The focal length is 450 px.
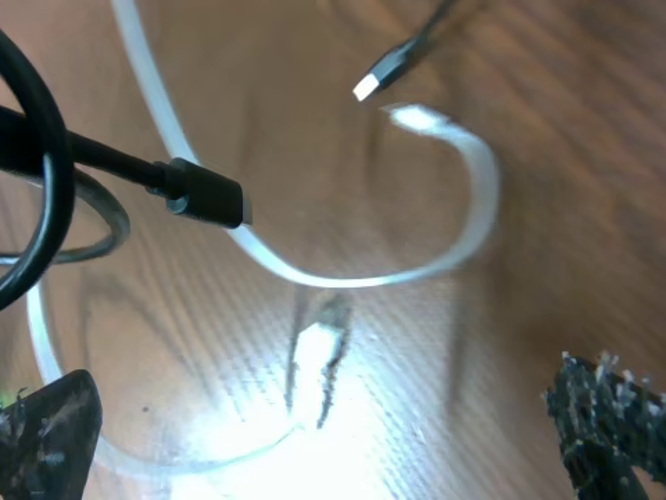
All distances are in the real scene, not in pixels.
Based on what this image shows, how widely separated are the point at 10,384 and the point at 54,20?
0.276 metres

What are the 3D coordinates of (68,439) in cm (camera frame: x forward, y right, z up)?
(8.1, -4.9, -3.5)

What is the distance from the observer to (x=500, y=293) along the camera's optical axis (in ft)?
0.588

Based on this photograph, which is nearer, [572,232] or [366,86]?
[572,232]

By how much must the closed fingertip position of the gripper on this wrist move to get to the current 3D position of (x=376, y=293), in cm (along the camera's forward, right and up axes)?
(10.4, 2.4, 1.5)

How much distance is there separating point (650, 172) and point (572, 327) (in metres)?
0.062

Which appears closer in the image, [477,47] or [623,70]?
[623,70]

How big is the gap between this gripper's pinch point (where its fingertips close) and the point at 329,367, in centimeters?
10.8

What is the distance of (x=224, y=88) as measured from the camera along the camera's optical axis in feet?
0.841

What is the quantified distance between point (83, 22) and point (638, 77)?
35.3 centimetres

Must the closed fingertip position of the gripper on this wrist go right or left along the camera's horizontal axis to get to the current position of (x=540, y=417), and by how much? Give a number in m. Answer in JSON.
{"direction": "right", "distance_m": 0.080}

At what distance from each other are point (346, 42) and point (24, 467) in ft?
0.720

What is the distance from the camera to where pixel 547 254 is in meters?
0.175

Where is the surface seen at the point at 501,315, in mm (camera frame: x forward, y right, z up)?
(178, 65, -26)

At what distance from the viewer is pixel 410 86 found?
211 millimetres

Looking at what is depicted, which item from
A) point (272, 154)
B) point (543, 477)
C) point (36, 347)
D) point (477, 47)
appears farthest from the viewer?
point (36, 347)

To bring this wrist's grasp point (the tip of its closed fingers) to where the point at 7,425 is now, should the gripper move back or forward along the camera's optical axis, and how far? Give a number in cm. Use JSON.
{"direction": "back", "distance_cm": 2.7}

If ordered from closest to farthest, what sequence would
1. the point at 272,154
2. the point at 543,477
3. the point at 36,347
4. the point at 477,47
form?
the point at 543,477, the point at 477,47, the point at 272,154, the point at 36,347

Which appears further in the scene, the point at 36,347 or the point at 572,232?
the point at 36,347

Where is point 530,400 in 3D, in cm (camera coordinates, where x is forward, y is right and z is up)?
(16.8, 7.2, -5.5)

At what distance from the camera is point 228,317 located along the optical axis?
22.7cm

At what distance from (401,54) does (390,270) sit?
0.103 metres

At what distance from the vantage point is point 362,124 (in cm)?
21.7

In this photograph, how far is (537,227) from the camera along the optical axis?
178 mm

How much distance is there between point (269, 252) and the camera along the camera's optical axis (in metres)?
0.225

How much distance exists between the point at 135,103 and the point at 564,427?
29.1 cm

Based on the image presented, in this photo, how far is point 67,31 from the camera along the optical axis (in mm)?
332
